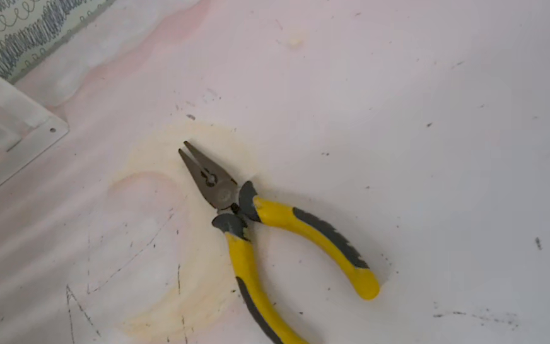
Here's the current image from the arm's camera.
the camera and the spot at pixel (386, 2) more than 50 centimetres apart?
No
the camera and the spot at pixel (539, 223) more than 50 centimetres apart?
No
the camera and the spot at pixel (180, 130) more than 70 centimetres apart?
No
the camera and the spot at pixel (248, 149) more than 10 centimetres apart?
Yes
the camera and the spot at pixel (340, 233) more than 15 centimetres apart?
Yes
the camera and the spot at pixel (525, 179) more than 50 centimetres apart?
No
